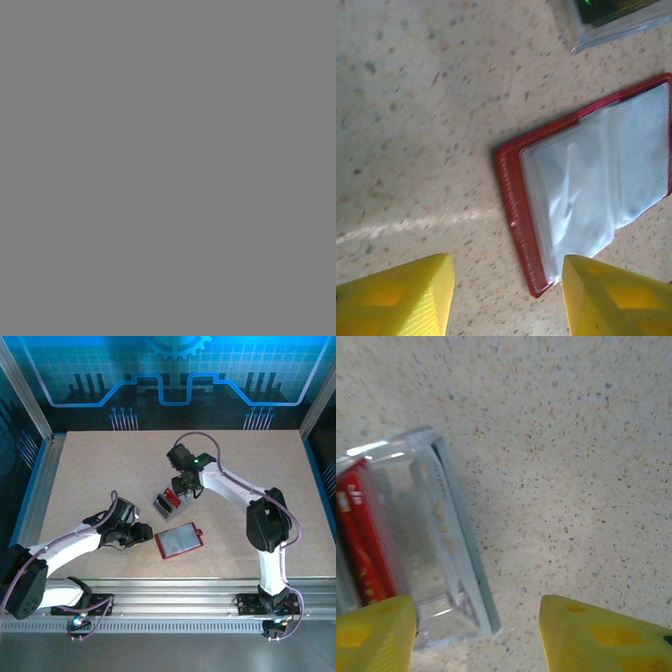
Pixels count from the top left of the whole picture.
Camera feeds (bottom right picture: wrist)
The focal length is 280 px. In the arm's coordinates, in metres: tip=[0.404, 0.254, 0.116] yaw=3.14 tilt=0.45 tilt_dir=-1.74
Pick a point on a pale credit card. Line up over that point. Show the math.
Pale credit card: pixel (440, 517)
Going straight down, the gripper lands at: (472, 586)
Error right in the image ≈ -0.014 m
Error up in the image ≈ 0.030 m
Image right, in the arm's axes = (cos(yaw), sin(yaw)) = (cos(3.14), sin(3.14)) = (-1.000, 0.002)
Image up, in the arm's axes = (-sin(yaw), cos(yaw)) = (-0.002, -1.000)
Move = error right · image right + error up · image up = -0.014 · (-1.000, 0.002) + 0.030 · (-0.002, -1.000) = (0.014, -0.030) m
Goal = tip + move = (0.404, 0.254) + (0.014, -0.030) = (0.418, 0.224) m
Length of the move = √(0.014² + (-0.030)²) = 0.033 m
Lined up to begin with (within 0.02 m)? 0.033 ≥ 0.02, so no
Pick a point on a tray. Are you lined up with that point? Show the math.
Tray: pixel (469, 567)
Going straight down, the gripper lands at: (472, 586)
Error right in the image ≈ -0.002 m
Error up in the image ≈ 0.008 m
Image right, in the arm's axes = (cos(yaw), sin(yaw)) = (cos(3.14), sin(3.14)) = (-1.000, 0.002)
Image up, in the arm's axes = (-sin(yaw), cos(yaw)) = (-0.002, -1.000)
Move = error right · image right + error up · image up = -0.002 · (-1.000, 0.002) + 0.008 · (-0.002, -1.000) = (0.002, -0.008) m
Goal = tip + move = (0.404, 0.254) + (0.002, -0.008) = (0.406, 0.246) m
Length of the move = √(0.002² + (-0.008)²) = 0.008 m
Lined up (within 0.02 m)? 0.008 < 0.02, so yes
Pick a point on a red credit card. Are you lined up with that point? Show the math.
Red credit card: pixel (360, 539)
Going straight down, the gripper lands at: (472, 586)
Error right in the image ≈ -0.056 m
Error up in the image ≈ 0.018 m
Image right, in the arm's axes = (cos(yaw), sin(yaw)) = (cos(3.14), sin(3.14)) = (-1.000, 0.002)
Image up, in the arm's axes = (-sin(yaw), cos(yaw)) = (-0.002, -1.000)
Move = error right · image right + error up · image up = -0.056 · (-1.000, 0.002) + 0.018 · (-0.002, -1.000) = (0.056, -0.018) m
Goal = tip + move = (0.404, 0.254) + (0.056, -0.018) = (0.460, 0.236) m
Length of the move = √(0.056² + (-0.018)²) = 0.059 m
Lined up (within 0.02 m)? 0.059 ≥ 0.02, so no
